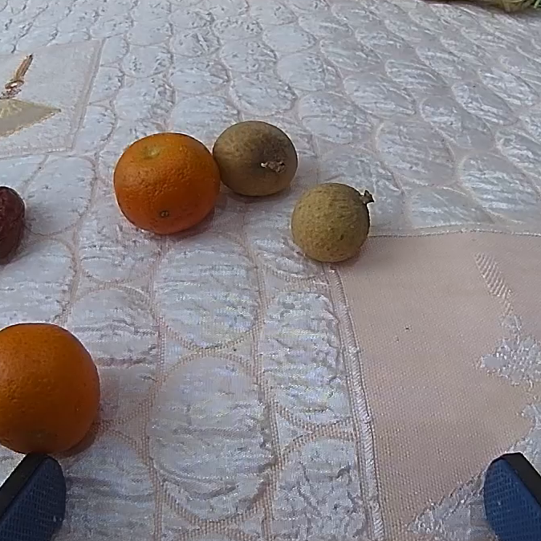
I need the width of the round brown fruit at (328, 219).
2.3 centimetres

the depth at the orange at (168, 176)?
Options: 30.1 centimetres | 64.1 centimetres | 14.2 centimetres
14.2 centimetres

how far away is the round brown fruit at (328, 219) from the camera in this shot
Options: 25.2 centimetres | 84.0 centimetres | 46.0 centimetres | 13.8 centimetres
13.8 centimetres

